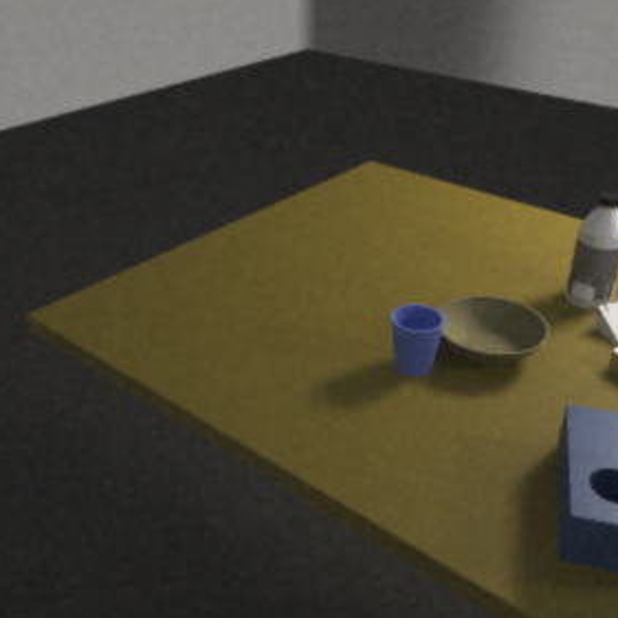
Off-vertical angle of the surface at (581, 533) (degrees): 0 degrees
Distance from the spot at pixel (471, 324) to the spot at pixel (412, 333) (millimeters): 178 mm
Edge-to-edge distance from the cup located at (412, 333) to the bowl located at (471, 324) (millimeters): 11 mm
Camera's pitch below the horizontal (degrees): 31 degrees
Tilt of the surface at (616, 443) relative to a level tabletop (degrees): 0 degrees
